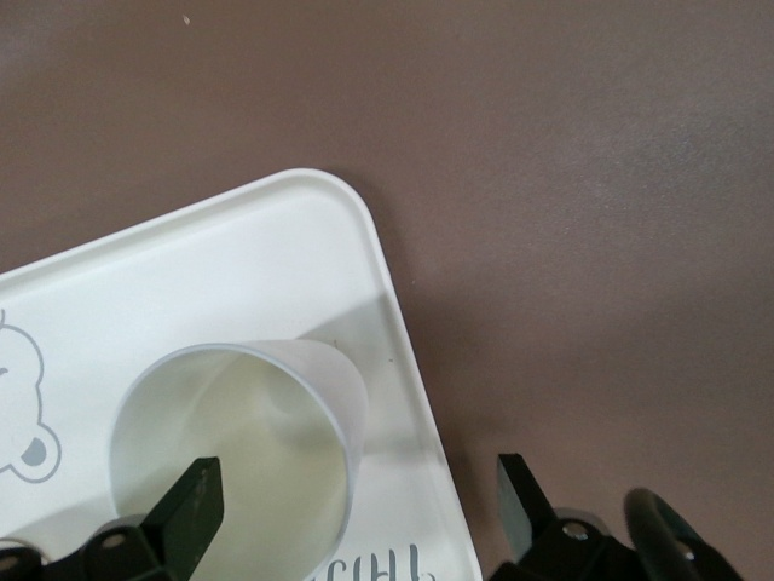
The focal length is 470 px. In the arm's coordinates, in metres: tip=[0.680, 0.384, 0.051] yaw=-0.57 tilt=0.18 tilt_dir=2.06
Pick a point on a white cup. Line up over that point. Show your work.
White cup: pixel (278, 408)
Going straight down, the gripper lands at: (359, 462)
Offset right in the image ≈ -0.047 m
Offset up in the image ≈ 0.007 m
Image right, in the arm's axes = (cos(yaw), sin(yaw)) = (cos(-0.57), sin(-0.57)) = (0.842, -0.540)
Image up, in the arm's axes = (-sin(yaw), cos(yaw)) = (0.540, 0.842)
Move = offset right * image right + offset up * image up = -0.047 * (0.842, -0.540) + 0.007 * (0.540, 0.842) = (-0.036, 0.031) m
Goal = tip + move = (0.680, 0.384) + (-0.036, 0.031) = (0.644, 0.415) m
Distance to move = sqrt((-0.036)^2 + 0.031^2) = 0.048 m
Already lined up (within 0.02 m)? 0.048 >= 0.02, so no
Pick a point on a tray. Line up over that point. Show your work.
Tray: pixel (272, 259)
Going straight down, the gripper lands at: (359, 462)
Offset right in the image ≈ -0.049 m
Offset up in the image ≈ 0.074 m
Image right, in the arm's axes = (cos(yaw), sin(yaw)) = (cos(-0.57), sin(-0.57)) = (0.842, -0.540)
Image up, in the arm's axes = (-sin(yaw), cos(yaw)) = (0.540, 0.842)
Move = offset right * image right + offset up * image up = -0.049 * (0.842, -0.540) + 0.074 * (0.540, 0.842) = (-0.001, 0.089) m
Goal = tip + move = (0.680, 0.384) + (-0.001, 0.089) = (0.679, 0.473) m
Distance to move = sqrt((-0.001)^2 + 0.089^2) = 0.089 m
Already lined up (within 0.02 m)? 0.089 >= 0.02, so no
